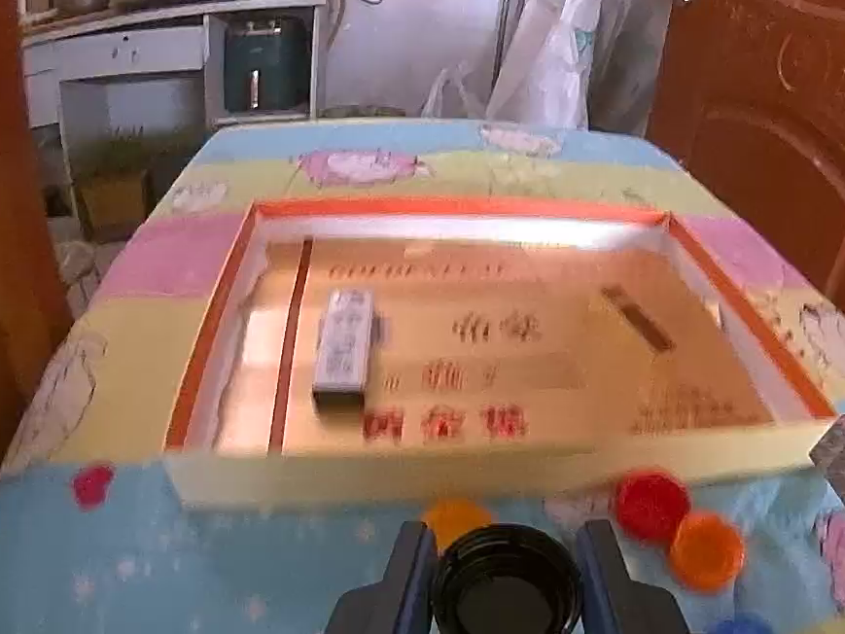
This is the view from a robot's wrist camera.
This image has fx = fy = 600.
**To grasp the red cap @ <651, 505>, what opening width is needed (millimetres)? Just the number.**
30

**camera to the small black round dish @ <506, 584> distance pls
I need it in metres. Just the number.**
0.115

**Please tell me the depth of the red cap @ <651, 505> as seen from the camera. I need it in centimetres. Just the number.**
23.3

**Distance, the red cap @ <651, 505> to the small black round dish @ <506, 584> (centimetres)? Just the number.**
13.2

